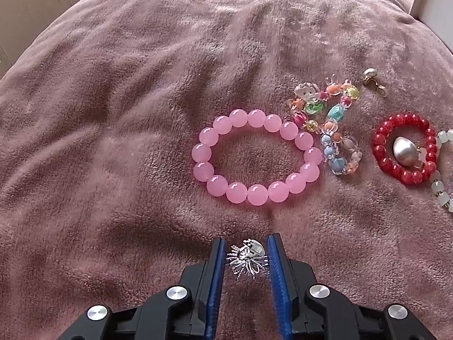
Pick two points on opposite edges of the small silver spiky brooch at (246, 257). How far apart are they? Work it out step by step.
Actual size ~ 1.9 cm
Endpoints: (241, 244), (254, 278)
Size in the image = sqrt((254 - 241)**2 + (278 - 244)**2) = 36 px
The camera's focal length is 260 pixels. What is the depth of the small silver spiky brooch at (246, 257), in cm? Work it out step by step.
Depth = focal length * actual size / size in the image = 260 * 1.9 / 36 = 13.7 cm
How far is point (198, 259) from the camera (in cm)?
12.9
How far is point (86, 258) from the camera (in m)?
0.118
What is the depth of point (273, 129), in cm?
16.7
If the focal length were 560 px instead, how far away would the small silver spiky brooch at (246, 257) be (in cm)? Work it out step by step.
Depth = focal length * actual size / size in the image = 560 * 1.9 / 36 = 29.6 cm
